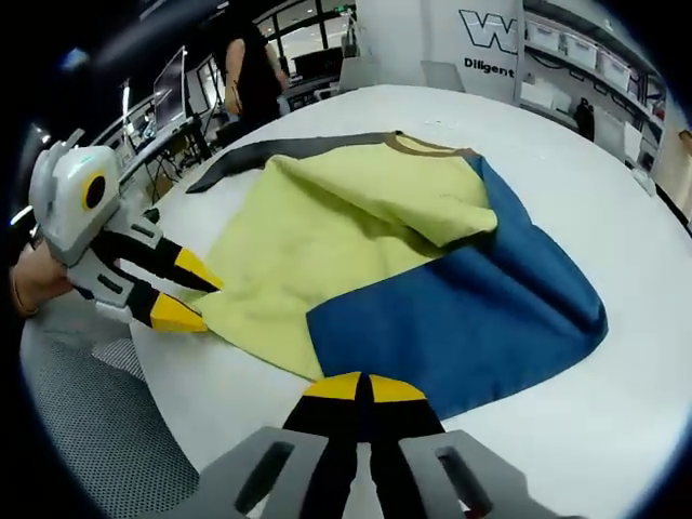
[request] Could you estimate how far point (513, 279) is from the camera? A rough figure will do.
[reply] 0.13 metres
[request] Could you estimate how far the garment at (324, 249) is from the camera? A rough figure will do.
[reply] 0.18 metres
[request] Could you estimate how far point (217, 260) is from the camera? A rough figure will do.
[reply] 0.20 metres
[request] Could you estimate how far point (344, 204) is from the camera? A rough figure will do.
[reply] 0.21 metres
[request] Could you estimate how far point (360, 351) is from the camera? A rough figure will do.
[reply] 0.12 metres
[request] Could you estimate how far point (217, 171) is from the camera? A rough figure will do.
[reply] 0.34 metres
